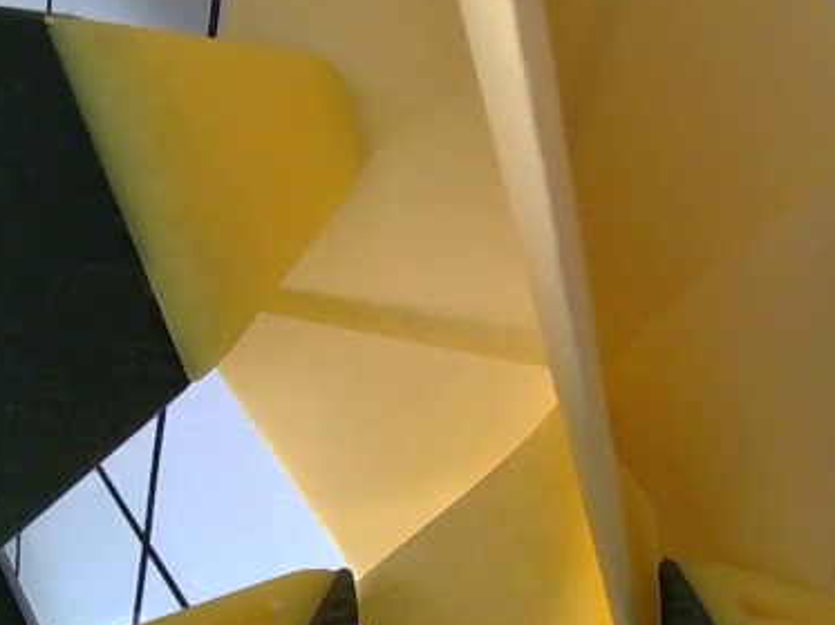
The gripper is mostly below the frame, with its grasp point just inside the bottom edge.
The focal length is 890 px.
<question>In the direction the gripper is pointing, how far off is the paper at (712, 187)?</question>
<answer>1.0 in.</answer>
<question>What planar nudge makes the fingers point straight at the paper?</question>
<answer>0.9 in right, 1.5 in up.</answer>
